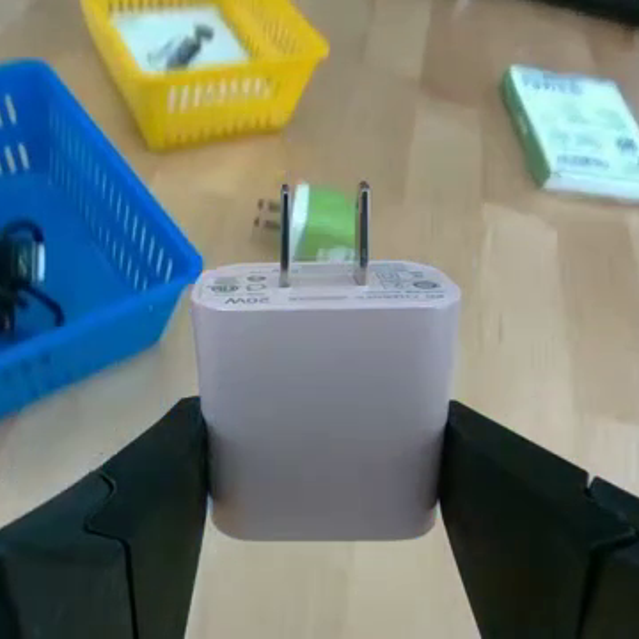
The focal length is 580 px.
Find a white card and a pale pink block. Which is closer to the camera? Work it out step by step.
White card: pixel (180, 41), depth: about 36.9 cm
Pale pink block: pixel (325, 400), depth: about 8.7 cm
Compare the depths: 8.7 < 36.9
Closer: pale pink block
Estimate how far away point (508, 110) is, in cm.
40.9
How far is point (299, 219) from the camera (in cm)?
27.3
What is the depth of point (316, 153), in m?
0.352
